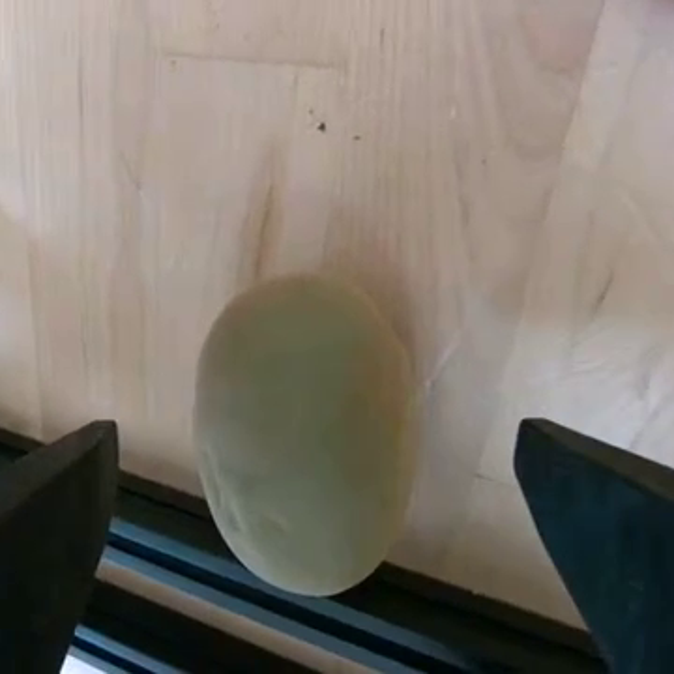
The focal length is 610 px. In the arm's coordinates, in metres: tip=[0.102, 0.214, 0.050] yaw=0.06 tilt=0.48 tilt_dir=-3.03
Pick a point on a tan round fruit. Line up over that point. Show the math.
Tan round fruit: at (302, 422)
Going straight down, the gripper lands at: (351, 397)
Error right in the image ≈ -0.007 m
Error up in the image ≈ -0.005 m
Image right, in the arm's axes = (cos(yaw), sin(yaw)) = (cos(0.06), sin(0.06)) = (0.998, 0.060)
Image up, in the arm's axes = (-sin(yaw), cos(yaw)) = (-0.060, 0.998)
Move = error right × image right + error up × image up = -0.007 × (0.998, 0.060) + (-0.005) × (-0.060, 0.998) = (-0.007, -0.005) m
Goal = tip + move = (0.102, 0.214) + (-0.007, -0.005) = (0.095, 0.209) m
Length of the move = √((-0.007)² + (-0.005)²) = 0.009 m
Lined up before the move (within 0.02 m)? 0.009 < 0.02, so yes
